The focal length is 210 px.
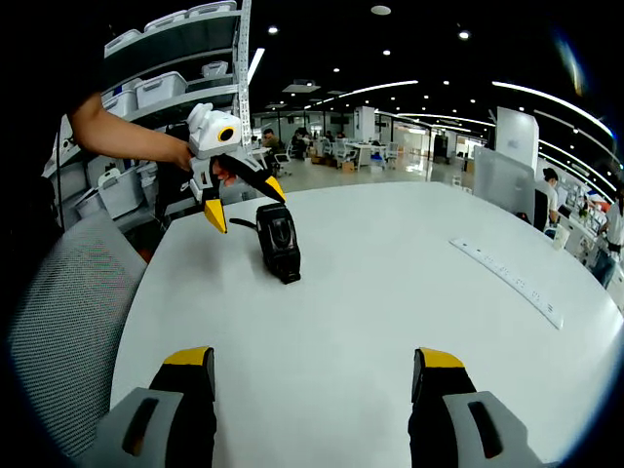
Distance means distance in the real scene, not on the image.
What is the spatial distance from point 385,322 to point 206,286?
0.786ft

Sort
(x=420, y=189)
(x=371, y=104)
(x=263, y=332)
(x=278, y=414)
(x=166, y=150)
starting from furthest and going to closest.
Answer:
(x=371, y=104) → (x=420, y=189) → (x=166, y=150) → (x=263, y=332) → (x=278, y=414)

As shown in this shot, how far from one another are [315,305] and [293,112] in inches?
235.59

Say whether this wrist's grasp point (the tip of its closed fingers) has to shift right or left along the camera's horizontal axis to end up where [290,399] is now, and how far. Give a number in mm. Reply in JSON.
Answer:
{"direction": "left", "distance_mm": 24}

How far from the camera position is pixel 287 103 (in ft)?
15.348

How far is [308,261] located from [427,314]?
0.180 m

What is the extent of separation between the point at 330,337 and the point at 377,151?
5132 mm

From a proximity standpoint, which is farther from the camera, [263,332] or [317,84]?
[317,84]

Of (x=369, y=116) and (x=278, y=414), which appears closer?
(x=278, y=414)

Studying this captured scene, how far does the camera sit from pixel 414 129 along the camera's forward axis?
4478 millimetres

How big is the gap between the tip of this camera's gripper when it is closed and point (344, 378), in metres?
0.061

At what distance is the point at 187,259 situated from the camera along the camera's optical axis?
32.4 cm

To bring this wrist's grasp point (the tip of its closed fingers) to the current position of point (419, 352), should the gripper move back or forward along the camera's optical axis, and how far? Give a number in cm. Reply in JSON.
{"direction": "back", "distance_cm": 4.6}

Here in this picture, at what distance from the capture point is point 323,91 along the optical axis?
170.78 inches

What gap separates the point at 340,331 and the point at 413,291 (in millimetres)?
114

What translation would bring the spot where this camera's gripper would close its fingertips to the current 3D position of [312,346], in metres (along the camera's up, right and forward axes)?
(-0.032, -0.006, 0.058)

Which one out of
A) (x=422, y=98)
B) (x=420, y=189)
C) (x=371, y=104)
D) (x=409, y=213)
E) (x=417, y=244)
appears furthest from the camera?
(x=371, y=104)

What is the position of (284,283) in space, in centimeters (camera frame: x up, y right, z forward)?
(-4.5, -4.0, 26.5)

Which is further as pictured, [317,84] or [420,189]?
[317,84]

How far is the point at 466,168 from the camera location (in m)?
3.976

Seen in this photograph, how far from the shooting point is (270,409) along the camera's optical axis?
12.7 cm

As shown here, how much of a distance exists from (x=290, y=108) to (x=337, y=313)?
607.5 centimetres

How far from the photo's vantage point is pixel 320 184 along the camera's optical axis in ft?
11.204

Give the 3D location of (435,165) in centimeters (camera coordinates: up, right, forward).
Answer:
(205.8, 297.5, 416.3)

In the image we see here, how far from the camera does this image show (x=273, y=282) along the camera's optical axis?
26.7 cm

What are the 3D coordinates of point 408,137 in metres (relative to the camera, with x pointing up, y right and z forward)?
(2.959, 2.494, 4.537)

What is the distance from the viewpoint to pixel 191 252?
347 mm
